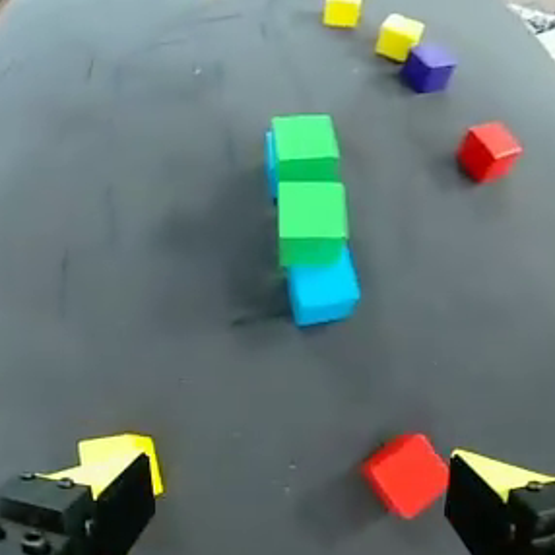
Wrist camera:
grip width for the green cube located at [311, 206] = 30 mm
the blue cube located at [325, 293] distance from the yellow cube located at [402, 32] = 252 mm
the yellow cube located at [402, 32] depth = 280 mm
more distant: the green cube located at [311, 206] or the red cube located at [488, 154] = The red cube
